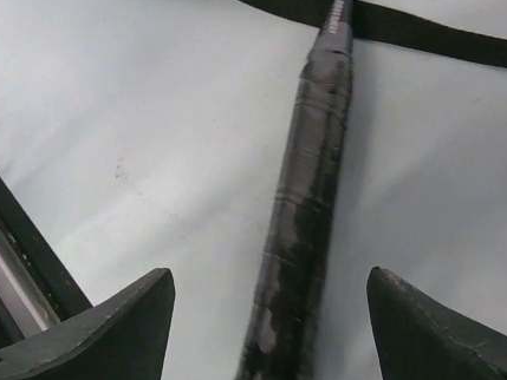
<question>Give the distance from the end effector fingertips to the black-wrapped racket handle. Reply in plain English.</question>
<answer>Straight-line range from the fingertips to the black-wrapped racket handle: 3.5 centimetres.</answer>
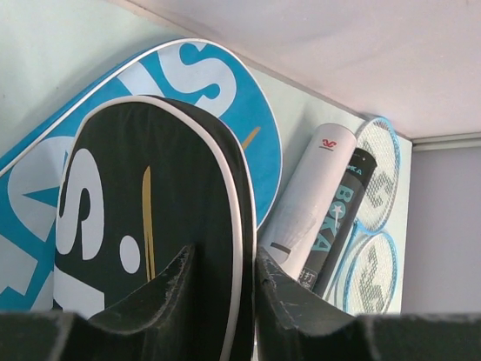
<question>Give the distance from the end effector fingertips to the white tube seen at (309, 200). Reply in plain English.</question>
<answer>Straight-line range from the fingertips to the white tube seen at (309, 200): 31.8 centimetres.</answer>
